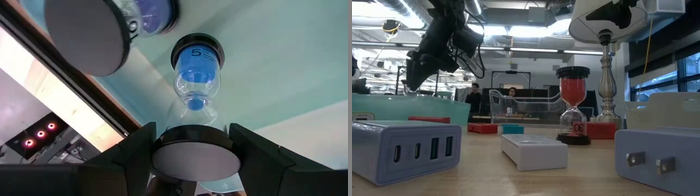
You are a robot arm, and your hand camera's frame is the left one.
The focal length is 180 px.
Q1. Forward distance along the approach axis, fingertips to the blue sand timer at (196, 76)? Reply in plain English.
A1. It's 2.5cm.

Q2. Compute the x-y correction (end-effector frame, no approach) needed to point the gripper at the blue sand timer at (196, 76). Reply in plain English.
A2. Roughly 0.4cm right and 2.8cm up.

